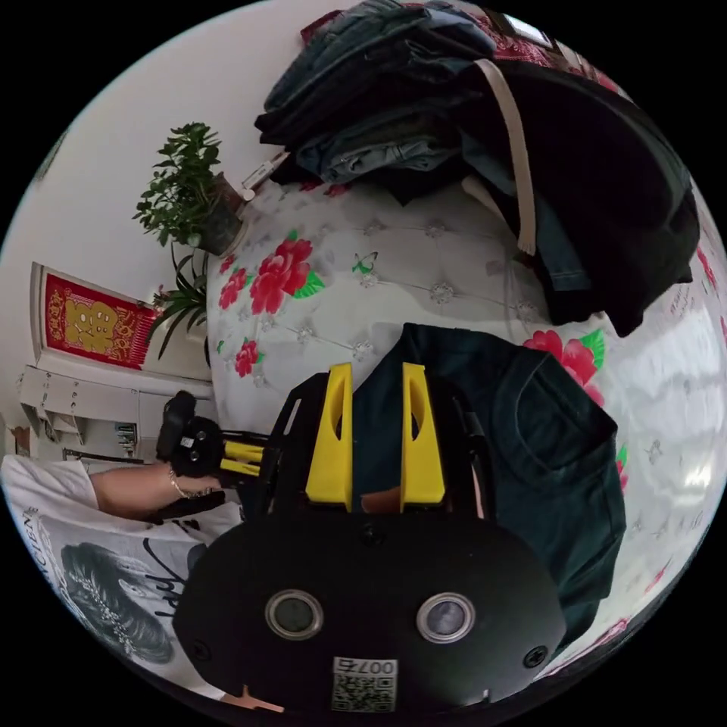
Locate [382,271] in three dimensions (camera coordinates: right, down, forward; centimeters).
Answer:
(2.6, -13.9, 27.9)

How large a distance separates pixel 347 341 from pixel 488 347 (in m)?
0.175

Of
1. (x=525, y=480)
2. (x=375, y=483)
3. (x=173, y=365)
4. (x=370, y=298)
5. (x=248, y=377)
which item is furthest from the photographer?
(x=173, y=365)

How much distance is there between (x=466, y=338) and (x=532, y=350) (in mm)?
73

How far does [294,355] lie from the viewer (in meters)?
0.319

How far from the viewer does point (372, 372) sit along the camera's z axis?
0.243 m

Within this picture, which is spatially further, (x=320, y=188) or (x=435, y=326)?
(x=320, y=188)

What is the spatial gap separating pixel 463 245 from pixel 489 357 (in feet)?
0.516

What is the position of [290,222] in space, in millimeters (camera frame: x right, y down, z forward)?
(-173, -345, 407)

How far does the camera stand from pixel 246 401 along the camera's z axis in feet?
1.144

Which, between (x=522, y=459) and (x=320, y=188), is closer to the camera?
(x=522, y=459)

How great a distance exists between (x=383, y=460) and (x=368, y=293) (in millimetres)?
215

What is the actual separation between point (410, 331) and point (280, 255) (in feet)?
1.131

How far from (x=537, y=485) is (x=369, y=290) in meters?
0.311

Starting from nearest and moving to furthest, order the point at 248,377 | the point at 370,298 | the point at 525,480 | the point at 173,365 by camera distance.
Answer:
1. the point at 525,480
2. the point at 370,298
3. the point at 248,377
4. the point at 173,365

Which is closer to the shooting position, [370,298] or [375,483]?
[375,483]

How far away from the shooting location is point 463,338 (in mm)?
207

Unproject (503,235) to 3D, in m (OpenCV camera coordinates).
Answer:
(0.186, -0.181, 0.213)

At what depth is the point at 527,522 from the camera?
0.478 ft

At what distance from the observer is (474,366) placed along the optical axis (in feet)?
0.662

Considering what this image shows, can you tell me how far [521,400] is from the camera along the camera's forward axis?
0.177 metres

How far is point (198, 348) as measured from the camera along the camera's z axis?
4.314ft

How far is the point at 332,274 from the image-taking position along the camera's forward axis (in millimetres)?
316
